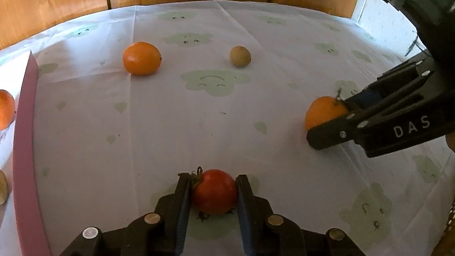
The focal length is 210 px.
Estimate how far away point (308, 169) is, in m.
0.14
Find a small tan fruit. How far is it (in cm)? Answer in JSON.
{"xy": [240, 56], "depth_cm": 21.1}
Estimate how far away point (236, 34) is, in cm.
27.8
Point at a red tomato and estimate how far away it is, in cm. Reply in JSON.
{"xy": [215, 196], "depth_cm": 10.1}
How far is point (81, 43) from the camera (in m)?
0.24
